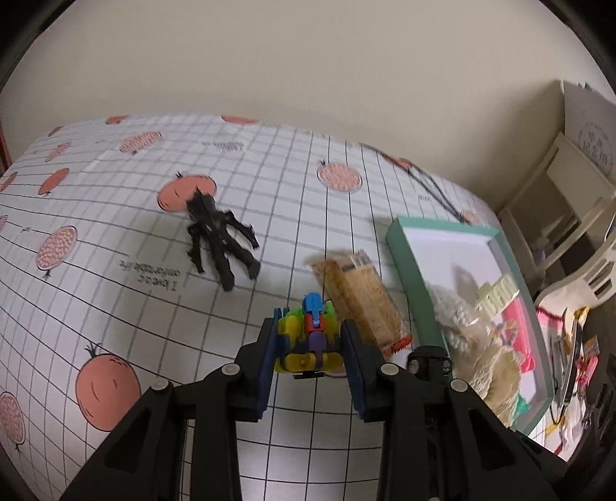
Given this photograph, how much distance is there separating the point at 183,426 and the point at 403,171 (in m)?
0.428

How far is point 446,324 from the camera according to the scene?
0.159 meters

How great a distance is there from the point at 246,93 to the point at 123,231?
0.323 meters

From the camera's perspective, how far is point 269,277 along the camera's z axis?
198mm

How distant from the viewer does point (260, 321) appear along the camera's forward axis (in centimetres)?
17.6

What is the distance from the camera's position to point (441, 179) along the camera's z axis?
0.393m

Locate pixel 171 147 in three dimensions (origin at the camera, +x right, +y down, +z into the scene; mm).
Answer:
(-195, -170, 270)

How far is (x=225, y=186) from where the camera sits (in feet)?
0.810

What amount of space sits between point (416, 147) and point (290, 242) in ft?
1.173

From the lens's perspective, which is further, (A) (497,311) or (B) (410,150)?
(B) (410,150)

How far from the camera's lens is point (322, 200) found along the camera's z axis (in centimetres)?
26.6

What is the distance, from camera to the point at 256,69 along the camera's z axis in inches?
11.73

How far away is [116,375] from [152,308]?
6.5cm

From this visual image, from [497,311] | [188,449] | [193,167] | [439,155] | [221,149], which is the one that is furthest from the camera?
[439,155]

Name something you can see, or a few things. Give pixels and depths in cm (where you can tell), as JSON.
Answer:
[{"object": "shallow green-rimmed white tray", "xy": [407, 262], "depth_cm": 21.6}, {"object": "multicoloured plastic toy vehicle", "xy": [310, 335], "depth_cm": 10.8}, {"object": "clear-wrapped tan snack pack", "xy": [357, 292]}, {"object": "grid-patterned cloth", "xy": [115, 308], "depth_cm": 14.7}]

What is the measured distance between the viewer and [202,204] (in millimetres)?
190

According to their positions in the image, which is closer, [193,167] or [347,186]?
[193,167]

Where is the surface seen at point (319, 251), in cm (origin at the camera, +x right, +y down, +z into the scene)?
(1.2, -1.3, 22.5)
